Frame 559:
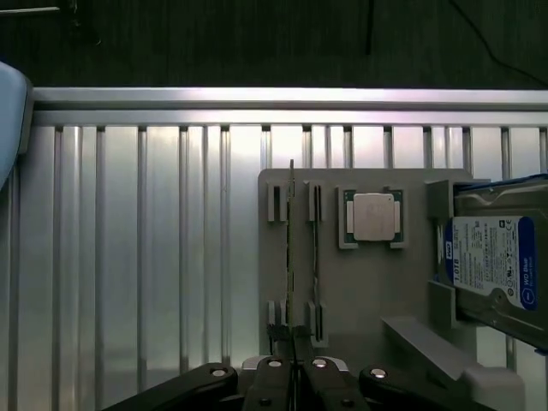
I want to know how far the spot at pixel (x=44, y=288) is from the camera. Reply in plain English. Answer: Maybe 0.314 meters.
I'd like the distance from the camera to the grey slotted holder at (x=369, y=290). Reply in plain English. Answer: The camera is 0.317 meters from the grey slotted holder at (x=369, y=290).
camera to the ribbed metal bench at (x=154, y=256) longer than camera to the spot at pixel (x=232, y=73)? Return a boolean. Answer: False
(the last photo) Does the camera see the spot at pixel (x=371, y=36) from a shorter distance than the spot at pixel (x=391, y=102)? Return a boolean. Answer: False
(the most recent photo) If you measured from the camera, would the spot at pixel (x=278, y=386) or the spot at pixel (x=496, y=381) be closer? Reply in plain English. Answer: Going with the spot at pixel (x=278, y=386).
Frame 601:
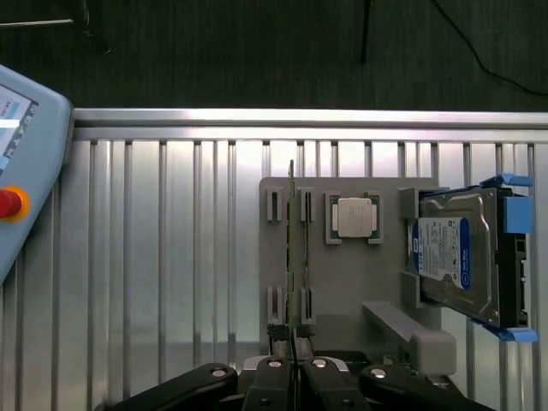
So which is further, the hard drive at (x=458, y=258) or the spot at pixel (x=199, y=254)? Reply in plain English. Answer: The spot at pixel (x=199, y=254) is farther.
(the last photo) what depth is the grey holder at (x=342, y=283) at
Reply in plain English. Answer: Depth: 0.381 meters.
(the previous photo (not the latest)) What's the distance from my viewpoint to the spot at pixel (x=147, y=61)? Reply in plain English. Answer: About 1.151 meters.
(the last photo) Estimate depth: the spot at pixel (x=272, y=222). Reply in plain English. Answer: Roughly 0.382 meters from the viewpoint.
